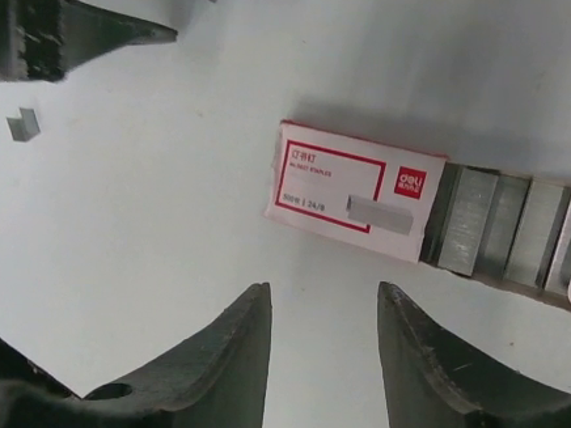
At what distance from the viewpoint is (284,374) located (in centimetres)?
21.6

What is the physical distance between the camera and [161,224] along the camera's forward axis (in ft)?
0.809

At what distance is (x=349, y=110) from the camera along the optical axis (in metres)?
0.197

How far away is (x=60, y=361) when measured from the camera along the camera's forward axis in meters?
0.288

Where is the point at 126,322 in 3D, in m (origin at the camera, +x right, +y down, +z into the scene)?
(-0.080, 0.055, 0.262)

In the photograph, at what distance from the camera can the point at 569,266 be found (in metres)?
0.153

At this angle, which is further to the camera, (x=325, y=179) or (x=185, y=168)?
(x=185, y=168)

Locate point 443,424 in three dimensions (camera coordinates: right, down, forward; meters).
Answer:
(0.020, 0.026, 0.061)

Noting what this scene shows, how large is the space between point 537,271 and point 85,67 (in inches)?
9.05

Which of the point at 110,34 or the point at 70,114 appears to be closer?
the point at 110,34

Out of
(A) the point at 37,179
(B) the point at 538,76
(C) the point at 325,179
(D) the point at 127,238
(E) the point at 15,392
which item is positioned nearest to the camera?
(E) the point at 15,392

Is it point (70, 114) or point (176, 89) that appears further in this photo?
point (70, 114)

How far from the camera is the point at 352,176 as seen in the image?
18.6 centimetres

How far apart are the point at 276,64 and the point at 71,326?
0.179 meters

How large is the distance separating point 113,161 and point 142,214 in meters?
0.031

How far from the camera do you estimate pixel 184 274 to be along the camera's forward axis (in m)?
0.241

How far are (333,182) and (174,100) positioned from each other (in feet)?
0.304

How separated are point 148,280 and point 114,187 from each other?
49 mm

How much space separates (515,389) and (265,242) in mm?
155

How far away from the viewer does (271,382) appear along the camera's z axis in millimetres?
219

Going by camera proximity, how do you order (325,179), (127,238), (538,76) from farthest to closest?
(127,238)
(325,179)
(538,76)

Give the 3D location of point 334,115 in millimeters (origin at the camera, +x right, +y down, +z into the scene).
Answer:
(19, -38, 200)

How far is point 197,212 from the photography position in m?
0.236
